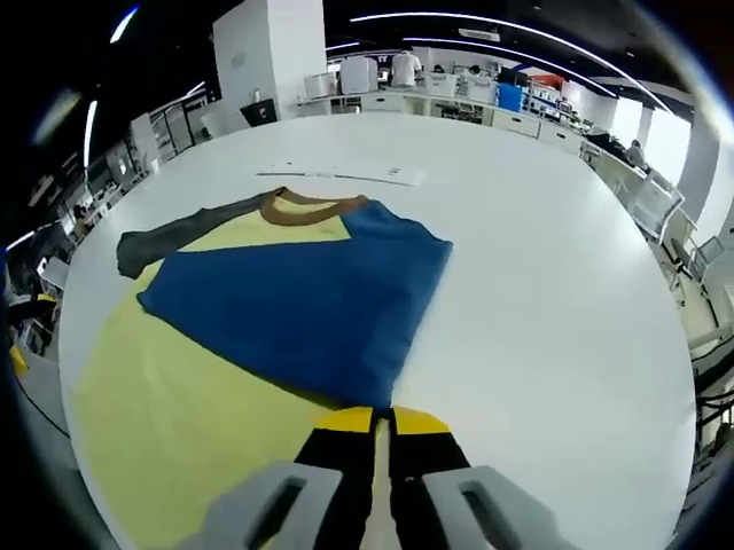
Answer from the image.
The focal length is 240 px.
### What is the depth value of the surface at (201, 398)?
Maybe 12.2 centimeters.

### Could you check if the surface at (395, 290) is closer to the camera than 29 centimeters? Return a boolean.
true

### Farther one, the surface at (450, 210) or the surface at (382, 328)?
Farther: the surface at (450, 210)

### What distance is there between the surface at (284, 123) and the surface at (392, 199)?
They're about 88.3 centimeters apart.

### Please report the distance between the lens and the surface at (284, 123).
It's roughly 76.7 centimeters from the lens.

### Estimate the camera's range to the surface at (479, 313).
About 16.1 centimeters.

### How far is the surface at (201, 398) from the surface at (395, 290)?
Best guess: 15.8 centimeters.

